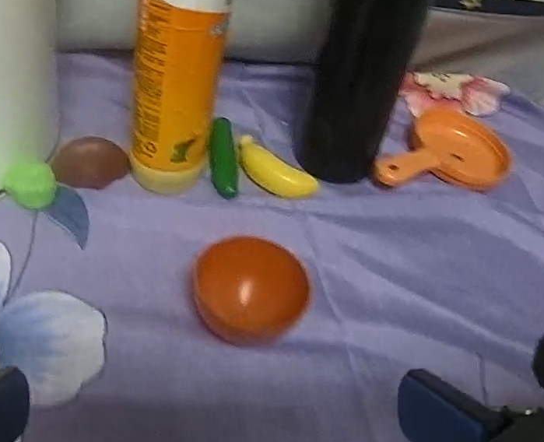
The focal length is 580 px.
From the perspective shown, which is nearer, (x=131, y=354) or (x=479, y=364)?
(x=131, y=354)

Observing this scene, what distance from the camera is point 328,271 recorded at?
14.81 inches

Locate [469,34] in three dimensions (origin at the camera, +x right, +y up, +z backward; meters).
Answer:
(0.175, 0.162, -0.467)

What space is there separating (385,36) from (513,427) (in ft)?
1.02

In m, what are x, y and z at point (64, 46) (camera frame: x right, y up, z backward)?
(-0.171, 0.148, -0.448)

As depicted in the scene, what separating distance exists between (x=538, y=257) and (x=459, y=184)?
88 millimetres

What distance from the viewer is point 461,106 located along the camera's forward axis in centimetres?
54.5

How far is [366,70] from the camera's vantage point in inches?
14.81

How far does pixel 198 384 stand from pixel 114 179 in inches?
6.38

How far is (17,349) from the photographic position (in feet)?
0.96

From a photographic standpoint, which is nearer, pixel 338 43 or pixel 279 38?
pixel 338 43

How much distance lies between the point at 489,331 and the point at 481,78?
28.7 centimetres

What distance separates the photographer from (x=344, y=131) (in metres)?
0.41

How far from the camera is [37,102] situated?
35.7cm

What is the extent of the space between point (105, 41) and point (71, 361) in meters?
0.28

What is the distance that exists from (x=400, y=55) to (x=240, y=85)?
6.46 inches

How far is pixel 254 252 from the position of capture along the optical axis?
0.34 metres

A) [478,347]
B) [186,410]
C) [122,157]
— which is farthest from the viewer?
[122,157]

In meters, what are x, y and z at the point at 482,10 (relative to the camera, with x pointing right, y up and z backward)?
(0.172, 0.168, -0.423)

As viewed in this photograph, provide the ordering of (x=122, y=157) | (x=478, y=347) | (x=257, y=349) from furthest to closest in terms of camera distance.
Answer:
(x=122, y=157), (x=478, y=347), (x=257, y=349)

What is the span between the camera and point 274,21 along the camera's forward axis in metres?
0.44

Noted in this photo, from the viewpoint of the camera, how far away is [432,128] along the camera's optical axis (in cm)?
50.7

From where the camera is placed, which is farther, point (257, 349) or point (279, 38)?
point (279, 38)
